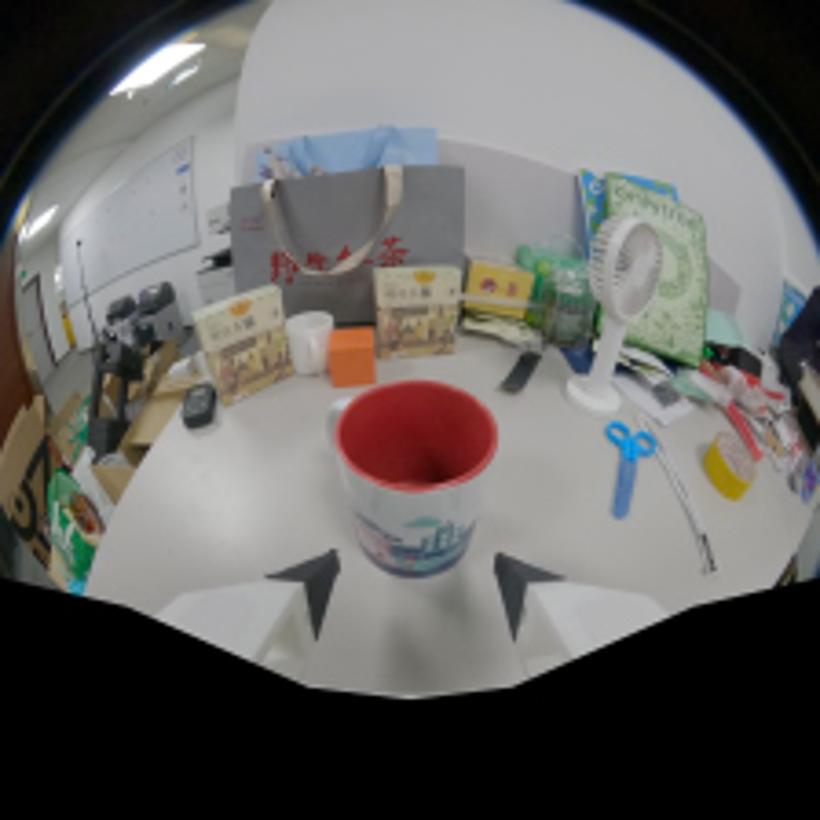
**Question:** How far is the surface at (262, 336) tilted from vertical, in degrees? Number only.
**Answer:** 1

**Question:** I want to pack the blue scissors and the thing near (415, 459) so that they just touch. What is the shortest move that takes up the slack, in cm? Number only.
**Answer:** 12

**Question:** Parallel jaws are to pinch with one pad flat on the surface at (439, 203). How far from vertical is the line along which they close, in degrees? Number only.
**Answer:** 88

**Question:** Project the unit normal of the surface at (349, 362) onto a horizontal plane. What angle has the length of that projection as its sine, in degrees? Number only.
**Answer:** 86

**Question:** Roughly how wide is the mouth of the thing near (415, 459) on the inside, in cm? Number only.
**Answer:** 7

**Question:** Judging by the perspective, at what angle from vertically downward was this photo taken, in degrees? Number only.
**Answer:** 52

